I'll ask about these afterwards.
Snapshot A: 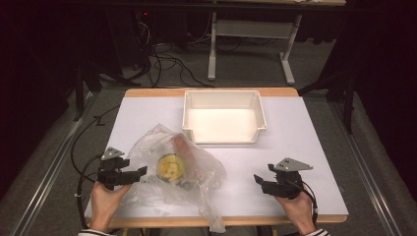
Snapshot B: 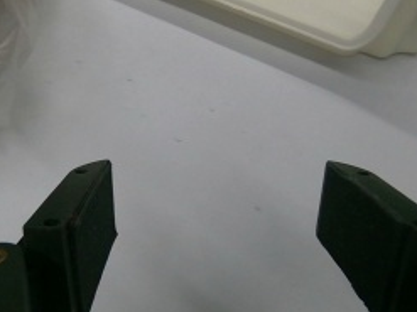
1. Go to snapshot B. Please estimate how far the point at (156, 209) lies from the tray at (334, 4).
188 millimeters.
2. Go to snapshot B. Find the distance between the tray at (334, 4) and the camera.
255 millimeters.
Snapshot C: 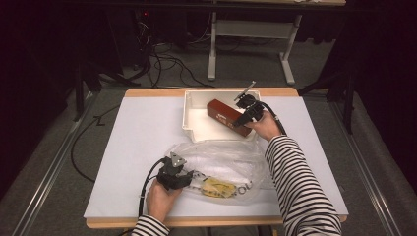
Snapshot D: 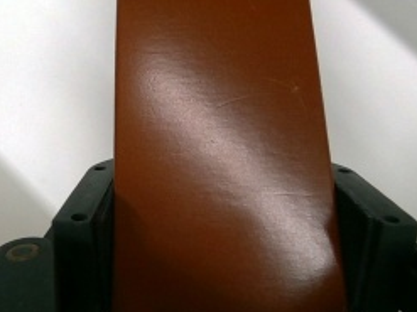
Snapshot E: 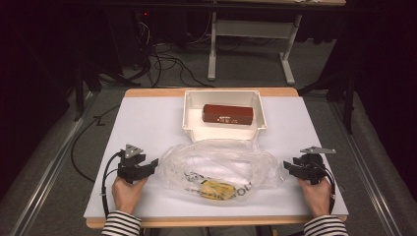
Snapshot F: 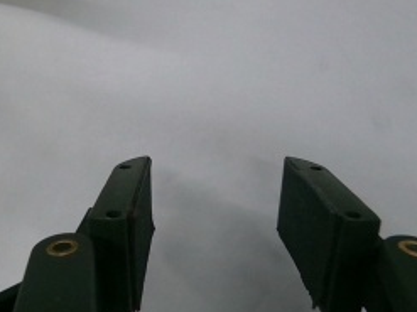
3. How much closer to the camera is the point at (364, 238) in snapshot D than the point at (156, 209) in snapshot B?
90 millimeters.
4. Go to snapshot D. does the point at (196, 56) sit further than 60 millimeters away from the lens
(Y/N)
Y.
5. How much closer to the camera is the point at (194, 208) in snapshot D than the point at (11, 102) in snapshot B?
115 millimeters.
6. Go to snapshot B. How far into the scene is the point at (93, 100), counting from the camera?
202 millimeters.
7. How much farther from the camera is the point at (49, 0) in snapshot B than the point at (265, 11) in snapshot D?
157 millimeters.
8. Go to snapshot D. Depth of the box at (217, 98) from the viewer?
90 millimeters.
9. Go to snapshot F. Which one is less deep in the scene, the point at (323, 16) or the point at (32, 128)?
The point at (32, 128).
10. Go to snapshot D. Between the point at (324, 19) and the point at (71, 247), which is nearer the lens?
The point at (71, 247).
